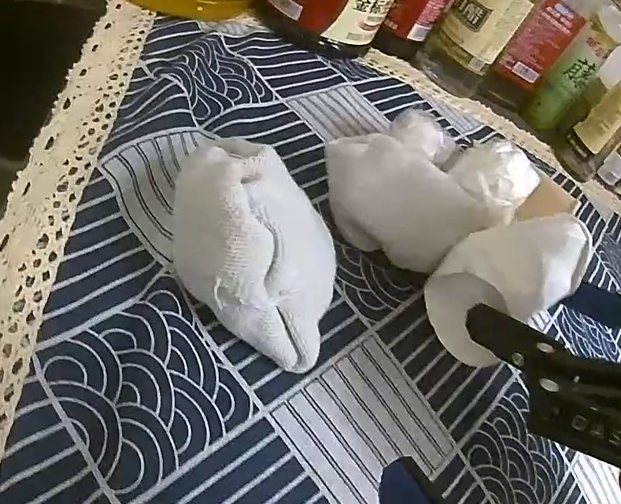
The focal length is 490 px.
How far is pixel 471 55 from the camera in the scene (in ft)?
1.294

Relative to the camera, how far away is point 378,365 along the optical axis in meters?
0.232

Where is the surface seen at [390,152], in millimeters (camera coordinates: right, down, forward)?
(42, -51, 243)

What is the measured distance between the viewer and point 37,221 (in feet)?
0.625

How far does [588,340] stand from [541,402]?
21.4cm

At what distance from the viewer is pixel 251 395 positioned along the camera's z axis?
0.642ft

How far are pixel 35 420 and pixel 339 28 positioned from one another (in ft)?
1.097

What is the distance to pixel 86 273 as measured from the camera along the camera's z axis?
0.624 ft

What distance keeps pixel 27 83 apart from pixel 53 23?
0.218ft

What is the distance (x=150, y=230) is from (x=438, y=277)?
0.140 metres

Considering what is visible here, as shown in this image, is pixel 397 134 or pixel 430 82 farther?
pixel 430 82

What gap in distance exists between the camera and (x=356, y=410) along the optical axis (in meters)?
0.214

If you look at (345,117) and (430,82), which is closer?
(345,117)

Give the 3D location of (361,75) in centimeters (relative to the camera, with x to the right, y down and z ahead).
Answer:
(4.7, -14.4, 38.1)

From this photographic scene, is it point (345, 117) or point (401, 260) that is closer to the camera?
point (401, 260)

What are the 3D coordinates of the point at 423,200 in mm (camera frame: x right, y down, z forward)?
(57, -27, 238)

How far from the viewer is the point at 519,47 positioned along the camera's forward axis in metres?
0.416

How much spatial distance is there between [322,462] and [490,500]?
105 millimetres

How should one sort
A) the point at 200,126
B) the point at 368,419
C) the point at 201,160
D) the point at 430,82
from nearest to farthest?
the point at 201,160
the point at 368,419
the point at 200,126
the point at 430,82

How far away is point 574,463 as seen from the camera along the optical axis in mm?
264

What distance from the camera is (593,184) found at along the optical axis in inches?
19.67

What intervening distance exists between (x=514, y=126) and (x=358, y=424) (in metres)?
0.380

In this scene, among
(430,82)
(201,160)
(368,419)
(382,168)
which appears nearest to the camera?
(201,160)
